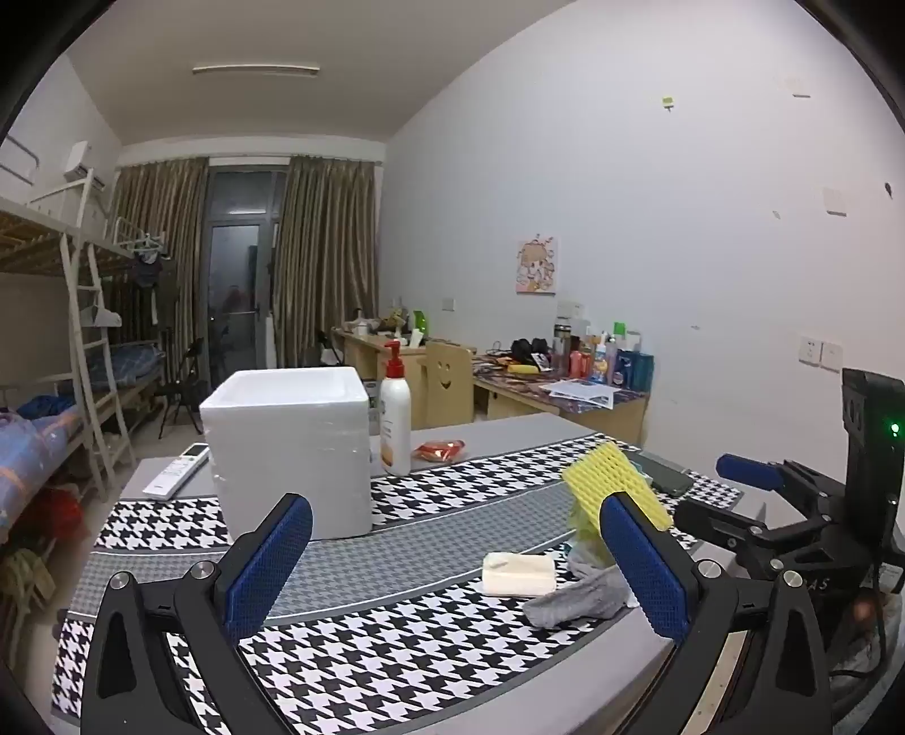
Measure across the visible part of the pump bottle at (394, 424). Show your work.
Actual size ≈ 20.3 cm
Edge pixels: (393, 338), (396, 475)
Apparent size = √((396 − 393)² + (475 − 338)²) = 137 px
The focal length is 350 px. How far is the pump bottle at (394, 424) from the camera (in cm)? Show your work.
Distance from the camera = focal length × actual size / apparent size = 350 × 20.3 / 137 = 51.9 cm
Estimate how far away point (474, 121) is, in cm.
203.2
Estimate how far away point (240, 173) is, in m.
2.831
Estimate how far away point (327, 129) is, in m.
2.963
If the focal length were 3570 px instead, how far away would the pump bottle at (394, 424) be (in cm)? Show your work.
Distance from the camera = focal length × actual size / apparent size = 3570 × 20.3 / 137 = 529.0 cm
